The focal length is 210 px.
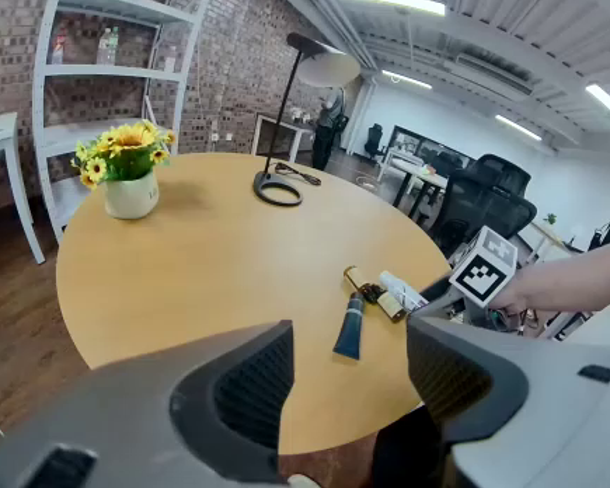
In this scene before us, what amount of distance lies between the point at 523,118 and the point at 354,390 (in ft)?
20.85

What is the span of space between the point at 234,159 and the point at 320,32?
372.2cm

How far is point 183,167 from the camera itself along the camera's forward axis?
631 mm

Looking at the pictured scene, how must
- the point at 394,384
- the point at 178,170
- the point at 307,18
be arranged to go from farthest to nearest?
the point at 307,18, the point at 178,170, the point at 394,384

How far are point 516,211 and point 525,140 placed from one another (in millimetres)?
5180

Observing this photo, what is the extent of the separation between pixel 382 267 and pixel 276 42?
3305mm

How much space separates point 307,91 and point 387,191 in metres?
2.50

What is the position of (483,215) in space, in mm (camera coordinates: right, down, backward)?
(948, -129, -880)

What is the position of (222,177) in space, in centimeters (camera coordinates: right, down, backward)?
(-26.9, -20.5, -64.9)

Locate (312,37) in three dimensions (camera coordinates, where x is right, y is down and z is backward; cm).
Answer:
(-5.2, -337.0, -252.8)

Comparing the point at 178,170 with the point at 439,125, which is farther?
the point at 439,125

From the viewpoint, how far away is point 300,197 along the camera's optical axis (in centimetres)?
65.6

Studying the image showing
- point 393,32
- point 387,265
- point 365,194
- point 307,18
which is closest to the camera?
point 387,265

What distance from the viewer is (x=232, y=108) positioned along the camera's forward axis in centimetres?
235.3

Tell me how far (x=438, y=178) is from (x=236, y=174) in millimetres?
2435

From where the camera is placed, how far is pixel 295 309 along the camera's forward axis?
13.25 inches

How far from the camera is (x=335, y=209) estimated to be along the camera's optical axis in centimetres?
67.5

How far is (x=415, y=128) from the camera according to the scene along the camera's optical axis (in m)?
4.24

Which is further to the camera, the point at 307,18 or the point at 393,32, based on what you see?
the point at 393,32

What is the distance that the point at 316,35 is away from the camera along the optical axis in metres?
2.56

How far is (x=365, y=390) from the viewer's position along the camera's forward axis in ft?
0.81

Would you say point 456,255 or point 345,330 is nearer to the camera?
point 345,330

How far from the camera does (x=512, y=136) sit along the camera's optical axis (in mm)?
3116
